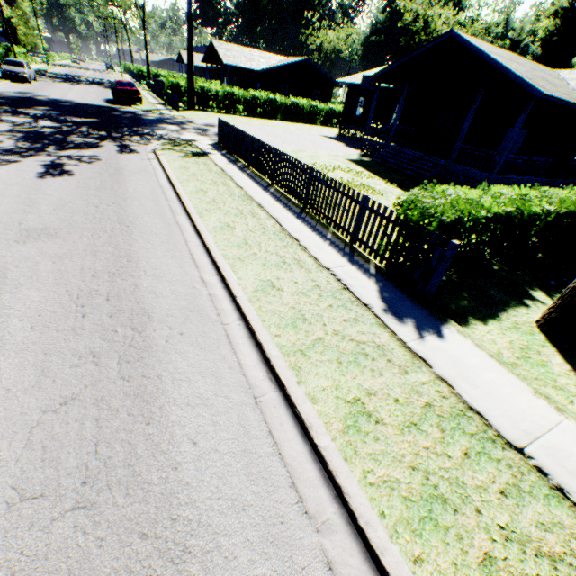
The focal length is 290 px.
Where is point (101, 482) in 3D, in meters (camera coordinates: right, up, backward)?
(-1.63, -1.70, -2.52)

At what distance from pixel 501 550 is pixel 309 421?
6.25 ft

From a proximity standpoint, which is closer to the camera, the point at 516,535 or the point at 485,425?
the point at 516,535

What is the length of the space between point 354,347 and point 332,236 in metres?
4.00

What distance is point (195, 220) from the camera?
7070mm

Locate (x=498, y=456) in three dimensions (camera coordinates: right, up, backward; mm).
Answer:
(2302, -1848, -3154)

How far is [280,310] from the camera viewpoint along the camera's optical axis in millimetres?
4684

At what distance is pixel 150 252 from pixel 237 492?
183 inches

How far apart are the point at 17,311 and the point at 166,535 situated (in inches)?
142

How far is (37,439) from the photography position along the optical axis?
2713 millimetres

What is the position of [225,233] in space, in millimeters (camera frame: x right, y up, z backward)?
(-1455, 1267, -6699)

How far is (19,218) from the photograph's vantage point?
19.9ft

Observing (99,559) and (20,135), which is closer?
(99,559)

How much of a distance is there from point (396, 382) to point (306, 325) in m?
1.48

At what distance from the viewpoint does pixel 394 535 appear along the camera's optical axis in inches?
95.6

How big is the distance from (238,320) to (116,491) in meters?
2.47

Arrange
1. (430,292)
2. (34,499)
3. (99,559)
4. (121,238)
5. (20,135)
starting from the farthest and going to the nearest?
(20,135), (121,238), (430,292), (34,499), (99,559)

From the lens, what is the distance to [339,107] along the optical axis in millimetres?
36688

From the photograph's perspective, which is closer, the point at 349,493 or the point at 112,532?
the point at 112,532

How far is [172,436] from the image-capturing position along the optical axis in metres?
2.93

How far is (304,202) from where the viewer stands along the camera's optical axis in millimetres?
9102

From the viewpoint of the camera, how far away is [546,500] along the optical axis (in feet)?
9.34

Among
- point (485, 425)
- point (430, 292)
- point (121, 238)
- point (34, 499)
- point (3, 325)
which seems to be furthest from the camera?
point (121, 238)
